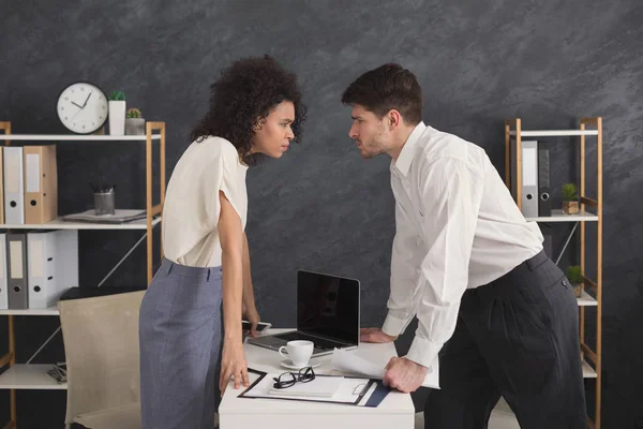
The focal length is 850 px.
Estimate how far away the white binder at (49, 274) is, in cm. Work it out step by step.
Opposite edges: (51, 231), (53, 306)
Physical span ≈ 33.0 cm
Span in the image = √((53 - 51)² + (306 - 231)²) = 75 px
Distance from the camera = focal length × physical span / span in the image = 850 × 33.0 / 75 = 374.0 cm
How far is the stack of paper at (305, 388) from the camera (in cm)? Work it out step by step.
Opposite edges: (271, 387), (339, 387)
Physical span ≈ 17.7 cm
Span in the image = 339 - 271 = 68 px
Distance from the camera = focal length × physical span / span in the image = 850 × 17.7 / 68 = 221.2 cm
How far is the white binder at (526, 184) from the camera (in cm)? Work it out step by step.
Opposite edges: (525, 140), (526, 217)
Physical span ≈ 33.7 cm
Span in the image = √((526 - 525)² + (217 - 140)²) = 77 px
Distance from the camera = focal length × physical span / span in the image = 850 × 33.7 / 77 = 372.0 cm
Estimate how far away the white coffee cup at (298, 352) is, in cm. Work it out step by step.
Opposite edges: (278, 351), (313, 351)
Physical span ≈ 10.0 cm
Span in the image = 313 - 278 = 35 px
Distance from the camera = focal length × physical span / span in the image = 850 × 10.0 / 35 = 242.9 cm
